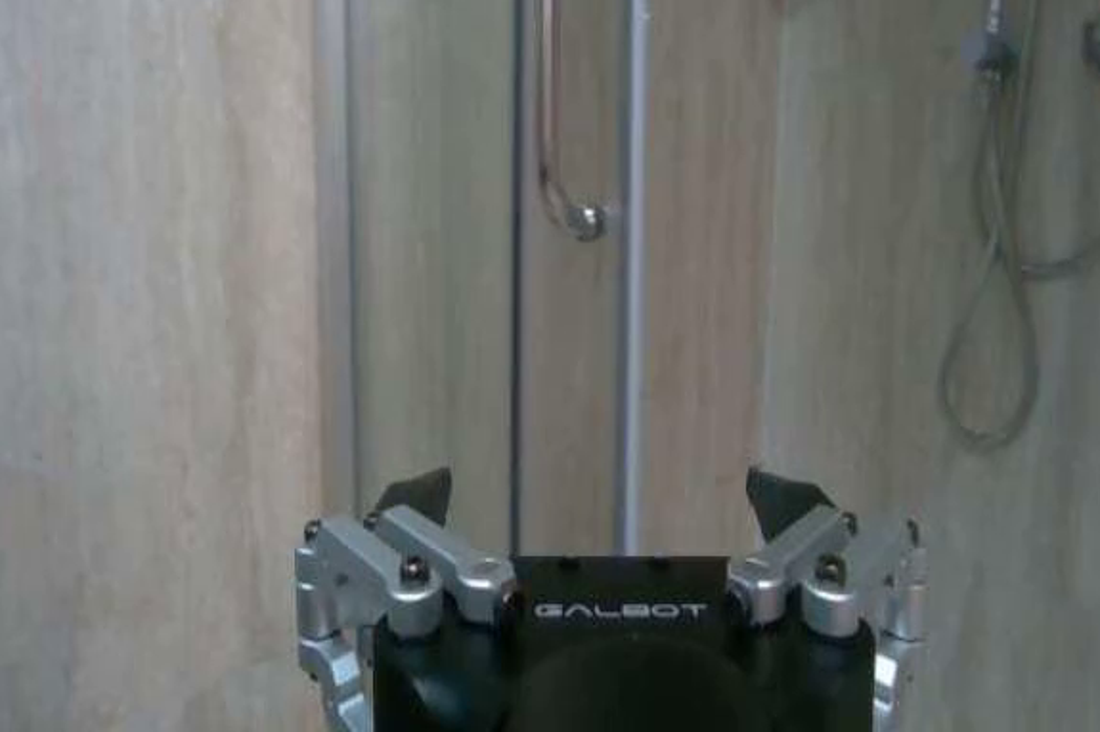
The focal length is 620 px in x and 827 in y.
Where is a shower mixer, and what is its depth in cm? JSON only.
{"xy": [429, 635], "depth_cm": 13.0}
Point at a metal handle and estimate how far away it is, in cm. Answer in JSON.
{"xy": [582, 220], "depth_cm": 40.7}
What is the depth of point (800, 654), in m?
0.13
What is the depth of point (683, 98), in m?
1.06
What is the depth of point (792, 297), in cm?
119.8
